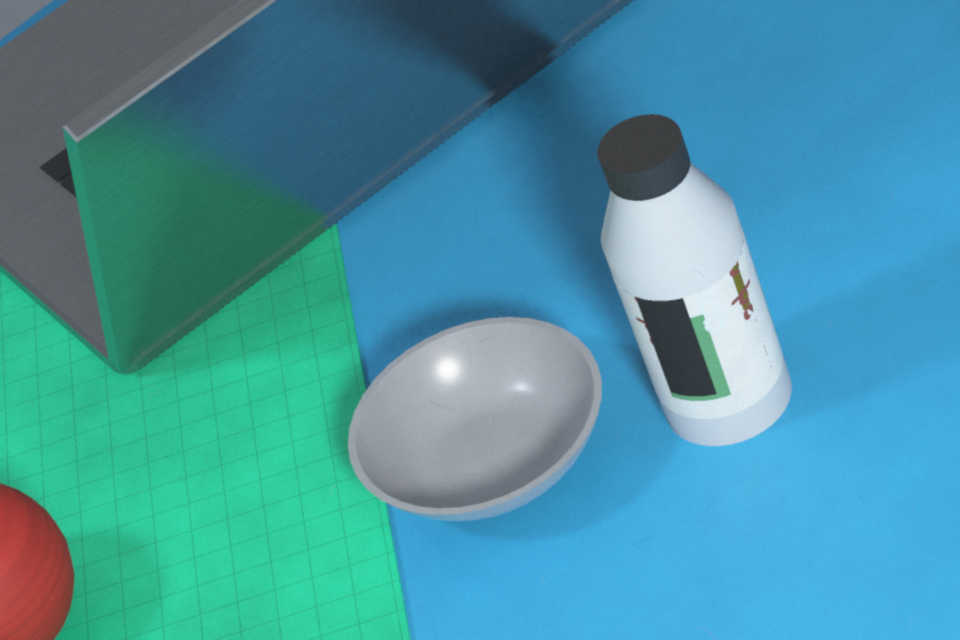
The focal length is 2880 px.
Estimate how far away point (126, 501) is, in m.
1.134
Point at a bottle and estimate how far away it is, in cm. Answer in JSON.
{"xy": [689, 287], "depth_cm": 100.8}
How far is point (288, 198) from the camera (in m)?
1.159
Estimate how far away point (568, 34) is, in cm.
124.3
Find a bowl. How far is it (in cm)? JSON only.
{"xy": [476, 419], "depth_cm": 110.6}
